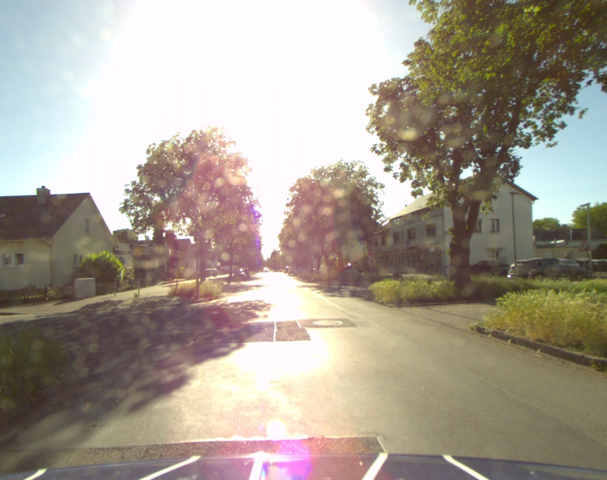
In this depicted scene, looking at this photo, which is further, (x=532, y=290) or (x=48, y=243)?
(x=48, y=243)

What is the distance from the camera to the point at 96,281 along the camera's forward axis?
21.5 metres

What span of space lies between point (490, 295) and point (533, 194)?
30729mm

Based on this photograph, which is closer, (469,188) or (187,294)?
(469,188)

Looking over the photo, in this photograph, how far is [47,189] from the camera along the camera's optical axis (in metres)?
24.0

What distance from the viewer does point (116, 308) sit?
15.5m

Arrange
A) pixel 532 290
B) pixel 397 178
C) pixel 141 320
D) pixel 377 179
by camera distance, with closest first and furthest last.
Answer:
pixel 141 320 → pixel 532 290 → pixel 397 178 → pixel 377 179

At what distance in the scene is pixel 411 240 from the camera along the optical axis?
42.9 meters

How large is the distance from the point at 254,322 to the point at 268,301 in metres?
5.96

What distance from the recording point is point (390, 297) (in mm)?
14041

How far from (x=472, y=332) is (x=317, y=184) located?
1099 inches

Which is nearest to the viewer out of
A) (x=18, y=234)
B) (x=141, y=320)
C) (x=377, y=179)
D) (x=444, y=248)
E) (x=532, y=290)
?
(x=141, y=320)

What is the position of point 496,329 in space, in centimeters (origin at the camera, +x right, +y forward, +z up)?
(385, 776, -184)

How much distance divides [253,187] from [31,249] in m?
14.0

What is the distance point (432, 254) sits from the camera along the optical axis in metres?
41.2

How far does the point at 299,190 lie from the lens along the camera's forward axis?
116ft

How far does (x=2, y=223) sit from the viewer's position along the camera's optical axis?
2077 centimetres

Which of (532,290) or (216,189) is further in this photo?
(216,189)

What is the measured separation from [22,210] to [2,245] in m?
3.45

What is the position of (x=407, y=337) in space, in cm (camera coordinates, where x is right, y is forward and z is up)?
(227, 832, -220)

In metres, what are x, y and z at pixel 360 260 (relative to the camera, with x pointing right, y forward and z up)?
(8.56, 58.98, -3.41)

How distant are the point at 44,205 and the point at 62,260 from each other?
4.95 meters

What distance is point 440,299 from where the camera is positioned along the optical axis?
45.9 feet
